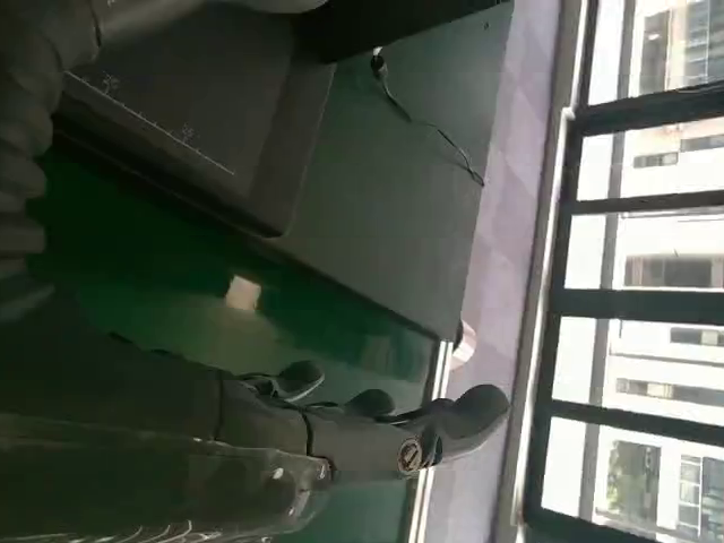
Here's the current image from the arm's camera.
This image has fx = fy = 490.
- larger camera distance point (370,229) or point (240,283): Point (370,229)
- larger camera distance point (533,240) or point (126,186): Point (533,240)
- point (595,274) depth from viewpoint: 4.7 ft
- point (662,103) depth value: 4.3 ft
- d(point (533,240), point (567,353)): 1.2 ft
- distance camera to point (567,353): 4.7 ft
